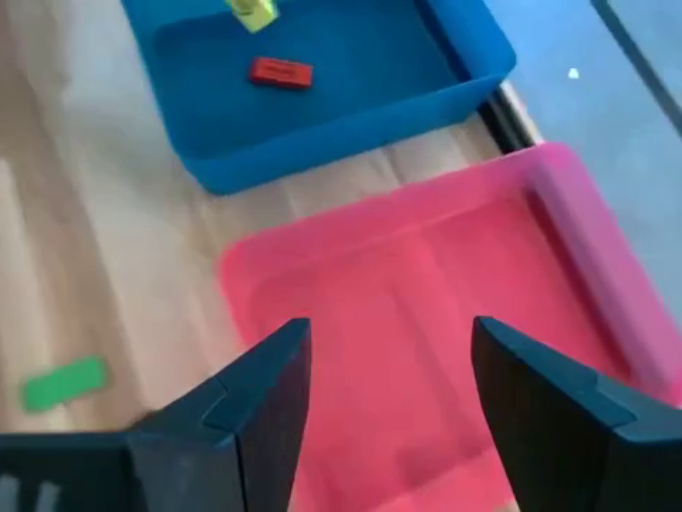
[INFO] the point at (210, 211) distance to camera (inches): 13.5
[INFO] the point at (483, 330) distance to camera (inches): 3.9
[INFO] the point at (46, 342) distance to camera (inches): 11.8
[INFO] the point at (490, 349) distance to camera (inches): 3.7
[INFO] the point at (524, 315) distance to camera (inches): 13.6
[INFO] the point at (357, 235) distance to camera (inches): 13.8
